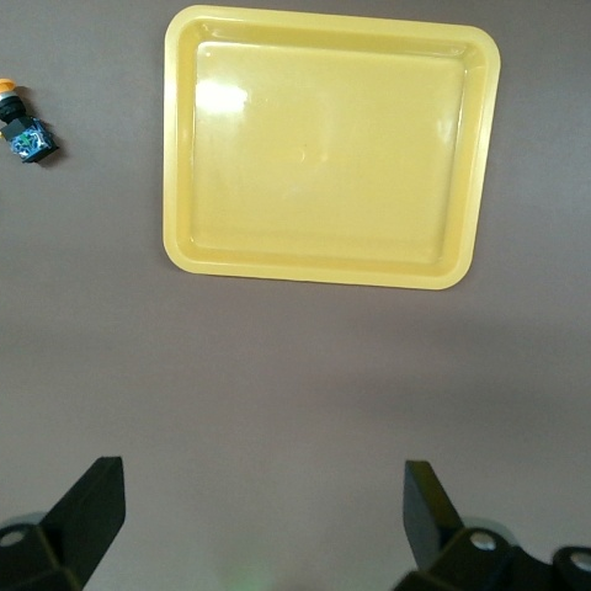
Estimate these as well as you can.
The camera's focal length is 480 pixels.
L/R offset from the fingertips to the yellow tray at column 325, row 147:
right by 42 millimeters
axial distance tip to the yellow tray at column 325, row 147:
374 millimeters
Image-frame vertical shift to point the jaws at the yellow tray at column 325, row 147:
up
